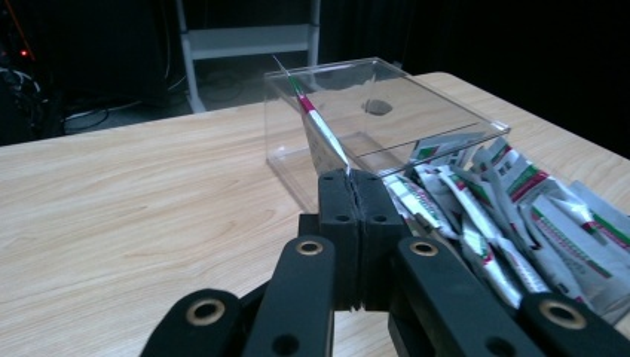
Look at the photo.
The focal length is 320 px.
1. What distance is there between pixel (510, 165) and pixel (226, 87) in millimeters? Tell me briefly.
1861 mm
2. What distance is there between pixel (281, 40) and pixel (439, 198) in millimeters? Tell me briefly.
1733 mm
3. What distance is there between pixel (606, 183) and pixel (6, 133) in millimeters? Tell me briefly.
1460 mm
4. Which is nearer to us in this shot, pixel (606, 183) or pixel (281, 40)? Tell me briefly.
Closer: pixel (606, 183)
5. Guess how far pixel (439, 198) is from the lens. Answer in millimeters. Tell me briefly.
About 241 mm.
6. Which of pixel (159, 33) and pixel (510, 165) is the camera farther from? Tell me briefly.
The more distant is pixel (159, 33).
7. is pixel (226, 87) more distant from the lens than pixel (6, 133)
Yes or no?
yes
